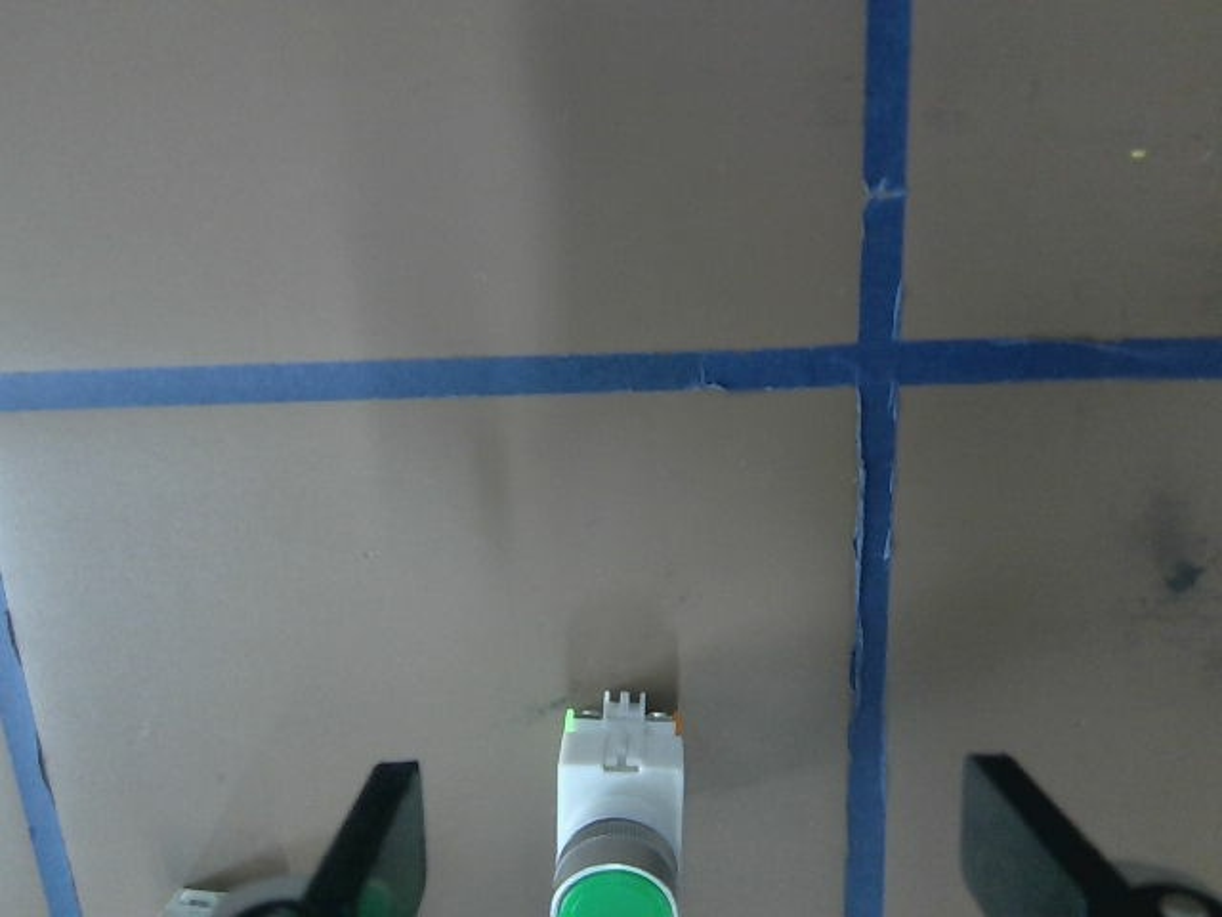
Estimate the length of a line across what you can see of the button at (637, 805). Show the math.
Real size ~ 2.9 cm
Endpoints: (558, 802), (682, 808)
Size in pixels = sqrt((682 - 558)**2 + (808 - 802)**2) = 124 px
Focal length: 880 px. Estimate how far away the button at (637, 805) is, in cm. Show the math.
Distance = focal length * real size / size in pixels = 880 * 2.9 / 124 = 20.6 cm
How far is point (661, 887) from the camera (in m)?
0.182
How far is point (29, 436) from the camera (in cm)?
22.6
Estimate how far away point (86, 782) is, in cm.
25.1
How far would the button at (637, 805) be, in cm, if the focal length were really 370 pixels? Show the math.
Distance = focal length * real size / size in pixels = 370 * 2.9 / 124 = 8.7 cm
